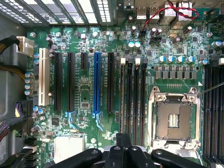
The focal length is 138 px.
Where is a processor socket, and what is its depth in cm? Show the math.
Location: (173, 120)
Endpoints: (148, 121), (199, 121)
Span in pixels = 199 - 148 = 51 px
True span ≈ 7.7 cm
Depth = focal length × true span / span in pixels = 138 × 7.7 / 51 = 20.8 cm
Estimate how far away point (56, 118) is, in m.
0.218
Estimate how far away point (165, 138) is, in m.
0.207
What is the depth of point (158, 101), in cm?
20.7
